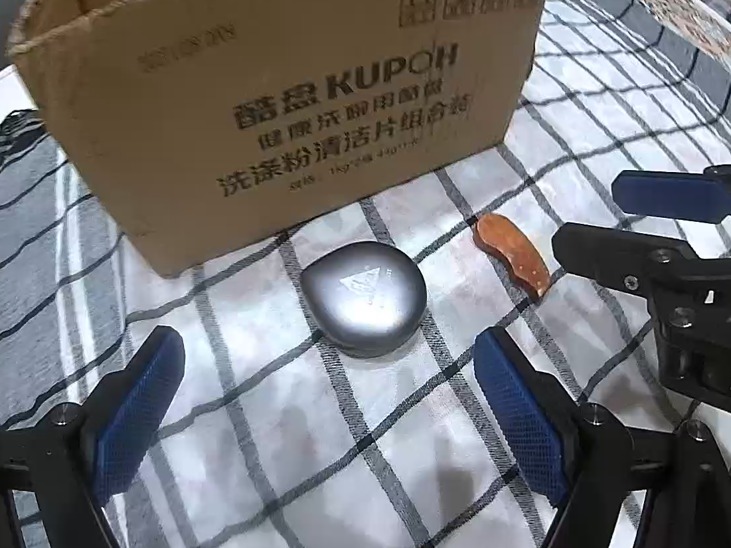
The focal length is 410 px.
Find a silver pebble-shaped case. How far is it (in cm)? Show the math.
Pixel: (365, 298)
Opposite edges: (342, 246), (394, 350)
Size in the image = √((394 − 342)² + (350 − 246)²) = 116 px
Actual size ≈ 5.3 cm
Distance from the camera = focal length × actual size ÷ size in the image = 410 × 5.3 ÷ 116 = 18.7 cm
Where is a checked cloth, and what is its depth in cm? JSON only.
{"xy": [334, 467], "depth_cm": 15.4}
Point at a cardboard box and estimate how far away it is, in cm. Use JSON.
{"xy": [294, 69], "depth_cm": 14.2}
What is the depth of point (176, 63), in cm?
12.0
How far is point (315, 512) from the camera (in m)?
0.14
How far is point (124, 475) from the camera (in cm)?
6.8
